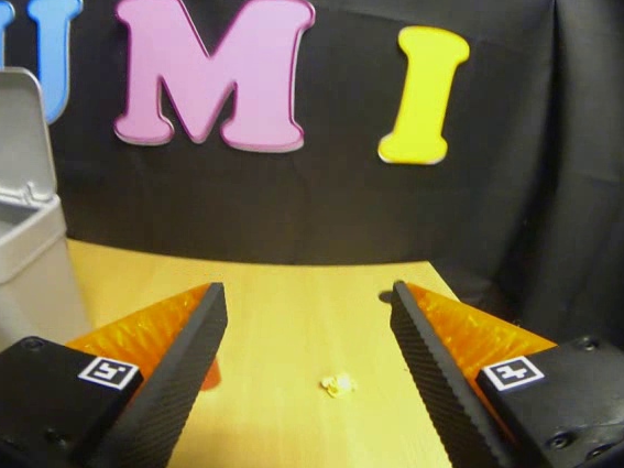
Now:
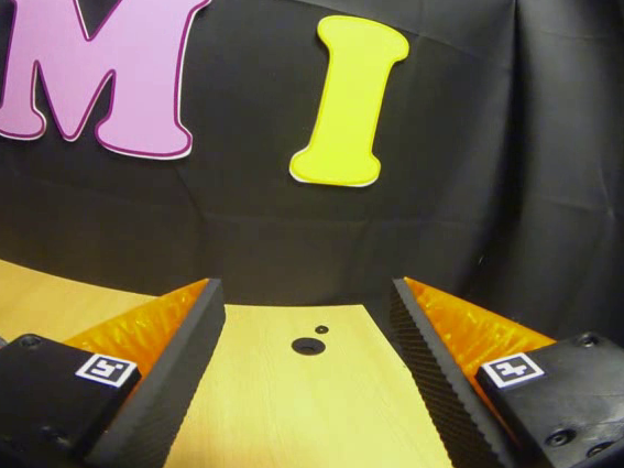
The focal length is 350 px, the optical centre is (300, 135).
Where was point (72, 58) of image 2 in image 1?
[193, 73]
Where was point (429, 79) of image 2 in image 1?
[485, 75]
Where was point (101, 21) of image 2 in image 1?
[218, 41]
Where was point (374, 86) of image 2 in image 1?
[443, 83]
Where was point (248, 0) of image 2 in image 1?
[340, 17]
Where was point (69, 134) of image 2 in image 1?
[197, 137]
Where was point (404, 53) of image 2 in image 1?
[466, 55]
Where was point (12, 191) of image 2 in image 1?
[138, 186]
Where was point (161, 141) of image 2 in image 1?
[277, 137]
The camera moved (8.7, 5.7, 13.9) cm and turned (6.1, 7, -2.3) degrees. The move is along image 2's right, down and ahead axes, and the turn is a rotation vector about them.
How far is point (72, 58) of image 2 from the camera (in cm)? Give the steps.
Same point in image 1: (193, 73)
Lens distortion: too large to triangulate
Depth ≈ 43.3 cm
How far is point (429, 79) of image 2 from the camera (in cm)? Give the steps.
Same point in image 1: (485, 75)
Lens distortion: too large to triangulate
Depth ≈ 60.7 cm
